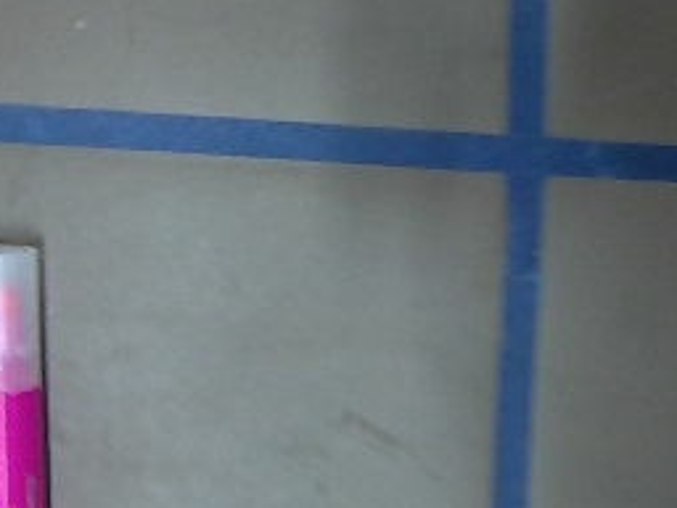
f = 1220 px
The pen @ (x=11, y=501) is at a depth of 12.3 inches.
The point at (x=466, y=239) is at a depth of 11.4 inches.
The range from the camera to the point at (x=228, y=295) is 11.7 inches.
The camera's distance to the point at (x=273, y=144) comes out to 11.4 inches.
Going straight from the point at (x=466, y=239) to the pen @ (x=11, y=501) covers 5.1 inches.
The camera depth at the point at (x=456, y=101) is 11.1 inches.
The point at (x=598, y=480) lies at roughly 11.7 inches from the camera.
